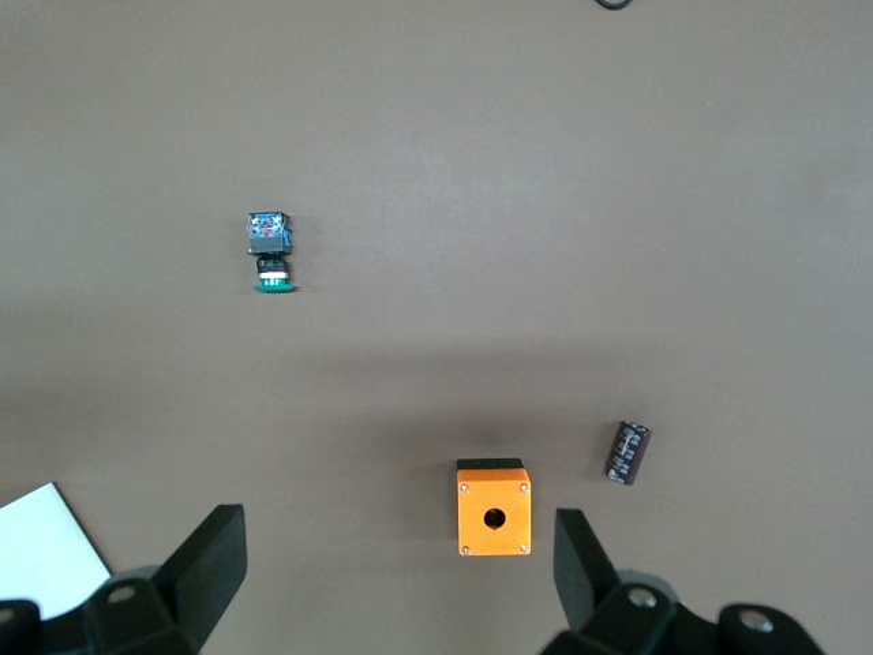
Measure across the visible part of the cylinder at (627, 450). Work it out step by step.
Actual size: about 6.8 cm
Endpoints: (616, 482), (637, 423)
Size in pixels = sqrt((637 - 616)^2 + (482 - 423)^2) = 63 px
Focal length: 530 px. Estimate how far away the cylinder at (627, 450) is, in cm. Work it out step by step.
Distance = focal length * actual size / size in pixels = 530 * 6.8 / 63 = 57.2 cm
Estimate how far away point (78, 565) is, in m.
0.567
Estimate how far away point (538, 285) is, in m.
0.557
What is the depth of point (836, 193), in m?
0.542
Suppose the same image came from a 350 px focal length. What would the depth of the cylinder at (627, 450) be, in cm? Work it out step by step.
Distance = focal length * actual size / size in pixels = 350 * 6.8 / 63 = 37.8 cm
